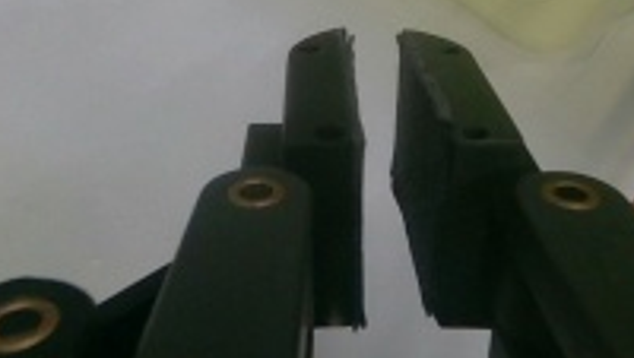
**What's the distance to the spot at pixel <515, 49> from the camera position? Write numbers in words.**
Eighteen centimetres.

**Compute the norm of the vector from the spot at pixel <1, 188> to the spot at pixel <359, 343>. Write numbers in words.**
Eight centimetres.

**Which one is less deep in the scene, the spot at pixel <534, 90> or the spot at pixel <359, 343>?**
The spot at pixel <359, 343>.

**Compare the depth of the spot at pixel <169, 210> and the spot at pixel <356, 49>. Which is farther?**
The spot at pixel <356, 49>.

